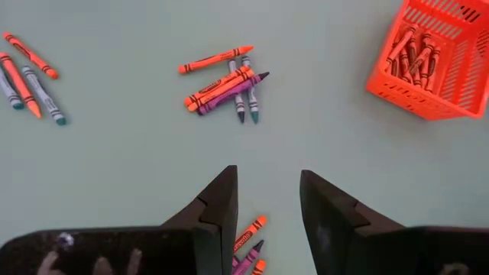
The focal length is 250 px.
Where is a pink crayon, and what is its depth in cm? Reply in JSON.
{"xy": [241, 87], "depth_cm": 28.5}
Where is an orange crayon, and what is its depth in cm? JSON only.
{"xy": [5, 60], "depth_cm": 28.2}
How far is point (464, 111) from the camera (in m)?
0.251
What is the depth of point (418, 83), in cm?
31.3
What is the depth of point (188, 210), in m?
0.067
